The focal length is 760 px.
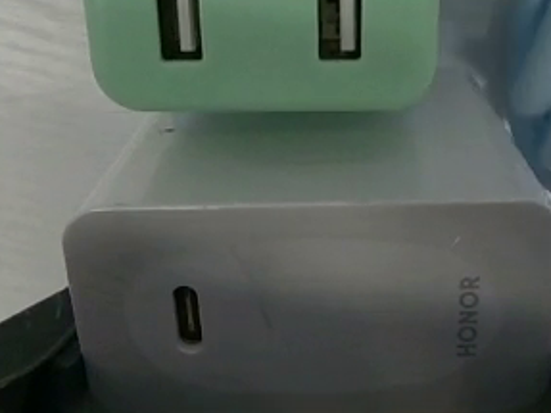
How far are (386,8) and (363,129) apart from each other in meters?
0.023

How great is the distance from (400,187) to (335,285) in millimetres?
13

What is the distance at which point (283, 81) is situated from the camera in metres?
0.091

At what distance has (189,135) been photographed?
0.107m

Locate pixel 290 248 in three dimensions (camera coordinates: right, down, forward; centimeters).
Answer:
(0.2, 0.5, 8.6)

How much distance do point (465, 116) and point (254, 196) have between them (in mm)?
42

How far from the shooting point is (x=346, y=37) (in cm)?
8.8

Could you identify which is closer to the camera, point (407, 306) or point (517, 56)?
point (407, 306)

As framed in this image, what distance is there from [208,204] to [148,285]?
0.012 m

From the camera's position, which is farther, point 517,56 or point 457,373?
point 517,56

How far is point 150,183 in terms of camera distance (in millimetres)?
92

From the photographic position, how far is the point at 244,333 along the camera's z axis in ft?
0.296

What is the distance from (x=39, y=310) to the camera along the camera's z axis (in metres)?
0.105

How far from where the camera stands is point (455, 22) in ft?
0.502

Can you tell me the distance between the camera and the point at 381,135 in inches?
4.07

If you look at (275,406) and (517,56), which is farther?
(517,56)

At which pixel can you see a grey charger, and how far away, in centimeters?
(315,262), 8.6 centimeters

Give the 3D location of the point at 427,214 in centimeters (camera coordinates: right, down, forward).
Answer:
(1.7, 0.1, 8.3)
